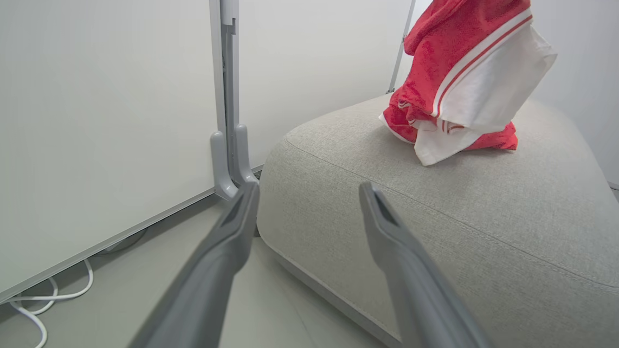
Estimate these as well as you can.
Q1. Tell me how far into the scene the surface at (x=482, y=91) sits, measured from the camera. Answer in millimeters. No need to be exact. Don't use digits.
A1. Two hundred ninety-five millimetres.

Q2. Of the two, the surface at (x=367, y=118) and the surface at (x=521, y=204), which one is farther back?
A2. The surface at (x=367, y=118).

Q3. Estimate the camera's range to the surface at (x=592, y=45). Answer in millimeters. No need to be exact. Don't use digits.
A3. Eight hundred seventy-nine millimetres.

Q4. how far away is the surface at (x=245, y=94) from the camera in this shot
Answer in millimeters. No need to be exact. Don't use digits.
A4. Seven hundred six millimetres.

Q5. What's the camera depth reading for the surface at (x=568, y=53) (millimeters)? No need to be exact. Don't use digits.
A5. Nine hundred twenty-nine millimetres.

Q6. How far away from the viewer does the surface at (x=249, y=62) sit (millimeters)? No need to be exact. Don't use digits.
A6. Six hundred seventy-two millimetres.

